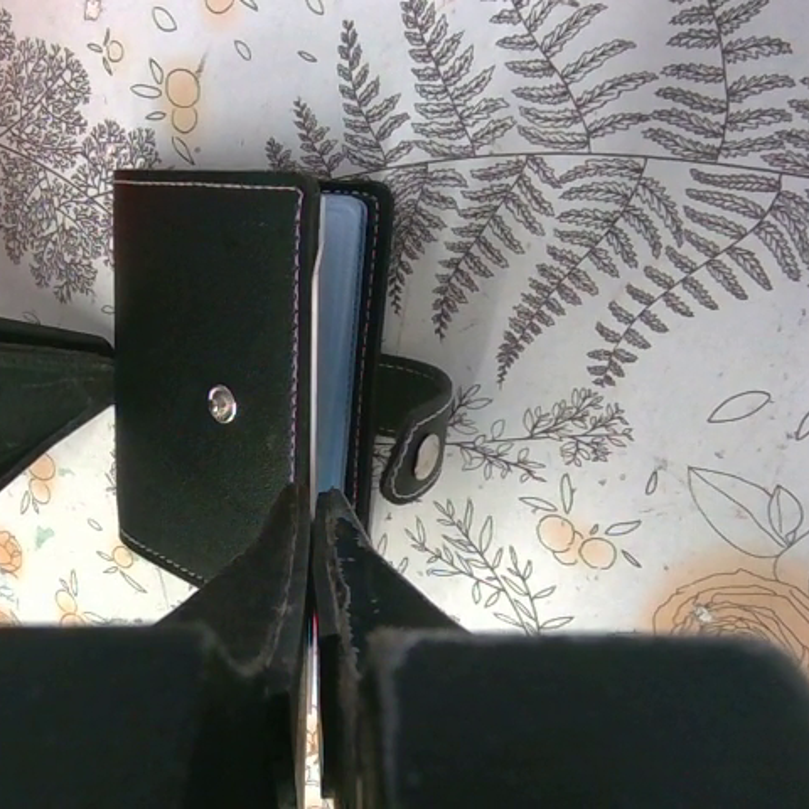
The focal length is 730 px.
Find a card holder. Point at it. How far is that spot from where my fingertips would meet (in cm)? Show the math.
Where the fingertips would meet: pixel (314, 502), depth ≈ 14.9 cm
Card holder: pixel (250, 257), depth ≈ 15.4 cm
Forward = object depth - fingertip depth = 15.4 - 14.9 = 0.5 cm
Right of the fingertips ≈ -1.4 cm
Down from the fingertips ≈ -5.1 cm
Straight-line distance = √(forward² + right² + down²) = √(0.5² + (-1.4)² + (-5.1)²) = 5.3 cm
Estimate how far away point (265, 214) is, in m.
0.15
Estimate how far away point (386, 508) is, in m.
0.20
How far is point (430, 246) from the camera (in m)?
0.17
